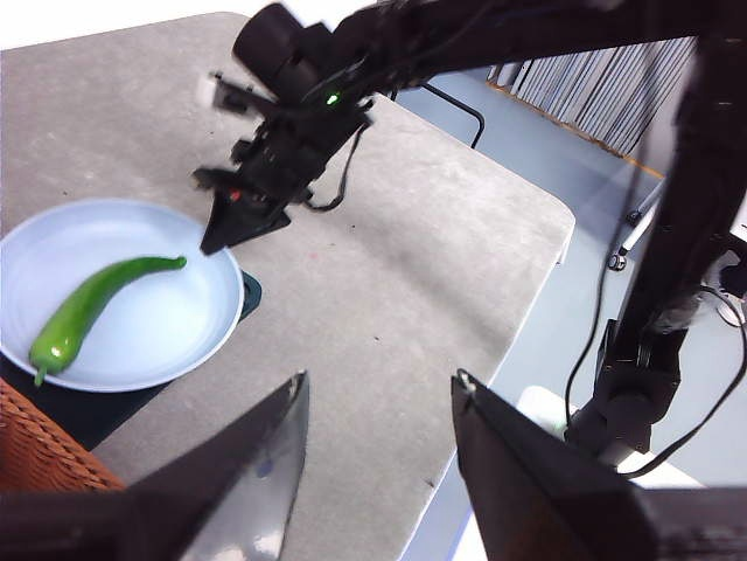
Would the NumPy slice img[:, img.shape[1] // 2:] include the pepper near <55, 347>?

no

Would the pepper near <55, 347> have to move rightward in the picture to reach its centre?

yes

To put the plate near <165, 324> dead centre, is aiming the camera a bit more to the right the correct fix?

no

